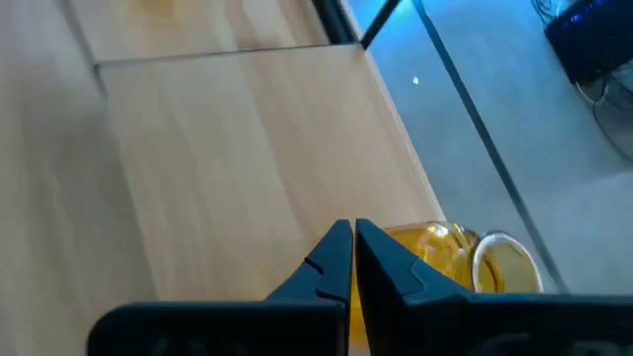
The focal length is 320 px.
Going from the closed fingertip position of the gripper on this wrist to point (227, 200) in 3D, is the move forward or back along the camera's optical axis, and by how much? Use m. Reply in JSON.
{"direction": "forward", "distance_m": 0.086}

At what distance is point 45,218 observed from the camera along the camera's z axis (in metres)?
0.20

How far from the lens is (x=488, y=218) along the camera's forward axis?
59.05 inches

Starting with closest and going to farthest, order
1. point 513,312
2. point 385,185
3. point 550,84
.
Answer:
1. point 513,312
2. point 385,185
3. point 550,84

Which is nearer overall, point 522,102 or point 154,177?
point 154,177

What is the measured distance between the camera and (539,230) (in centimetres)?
160.0

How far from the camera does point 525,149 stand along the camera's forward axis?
1767 millimetres

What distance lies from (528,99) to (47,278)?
2.31 metres

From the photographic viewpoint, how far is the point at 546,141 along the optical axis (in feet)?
6.11

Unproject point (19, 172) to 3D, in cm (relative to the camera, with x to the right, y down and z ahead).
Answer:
(-18.9, -0.4, 19.8)

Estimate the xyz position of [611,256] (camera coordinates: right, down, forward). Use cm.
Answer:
(159.0, 43.1, 175.0)

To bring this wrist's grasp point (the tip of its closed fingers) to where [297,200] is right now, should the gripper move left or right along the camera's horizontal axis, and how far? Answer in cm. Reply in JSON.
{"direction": "left", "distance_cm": 2.7}

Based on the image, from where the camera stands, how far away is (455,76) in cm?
176.3

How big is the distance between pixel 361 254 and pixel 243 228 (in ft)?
0.40

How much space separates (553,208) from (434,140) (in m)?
0.79

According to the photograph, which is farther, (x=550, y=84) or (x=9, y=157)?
(x=550, y=84)

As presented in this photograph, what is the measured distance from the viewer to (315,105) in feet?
0.79

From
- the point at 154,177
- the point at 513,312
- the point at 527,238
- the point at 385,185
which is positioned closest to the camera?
the point at 513,312

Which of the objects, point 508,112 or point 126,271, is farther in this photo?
point 508,112

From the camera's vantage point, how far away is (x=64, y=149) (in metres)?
0.21

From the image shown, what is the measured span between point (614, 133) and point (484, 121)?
121.7cm

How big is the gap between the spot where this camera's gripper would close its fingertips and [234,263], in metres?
0.10

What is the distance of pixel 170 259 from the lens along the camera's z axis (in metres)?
0.17

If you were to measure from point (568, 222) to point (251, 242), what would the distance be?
203.7 centimetres

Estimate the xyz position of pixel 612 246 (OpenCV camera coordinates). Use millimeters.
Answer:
(1624, 384, 1782)

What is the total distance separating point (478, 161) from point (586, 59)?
1.40m

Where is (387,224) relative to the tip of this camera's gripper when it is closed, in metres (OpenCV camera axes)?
(0.036, 0.015, 0.122)
